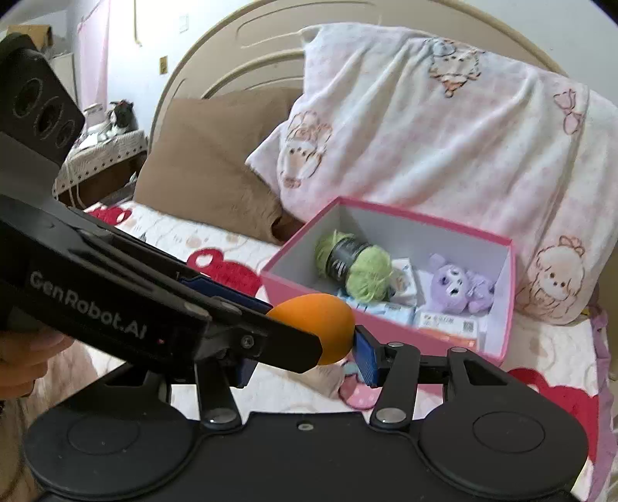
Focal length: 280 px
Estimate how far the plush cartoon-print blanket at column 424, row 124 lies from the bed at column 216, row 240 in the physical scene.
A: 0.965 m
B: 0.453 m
B: 0.453 m
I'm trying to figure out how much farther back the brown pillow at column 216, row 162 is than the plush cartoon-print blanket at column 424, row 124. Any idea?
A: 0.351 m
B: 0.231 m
B: 0.231 m
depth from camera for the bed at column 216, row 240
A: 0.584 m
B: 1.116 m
A: 0.584 m
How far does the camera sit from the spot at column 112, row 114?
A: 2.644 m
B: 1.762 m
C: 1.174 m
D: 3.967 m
C: 1.174 m
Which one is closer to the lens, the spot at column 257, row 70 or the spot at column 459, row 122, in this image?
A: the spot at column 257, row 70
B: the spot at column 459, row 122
B: the spot at column 459, row 122
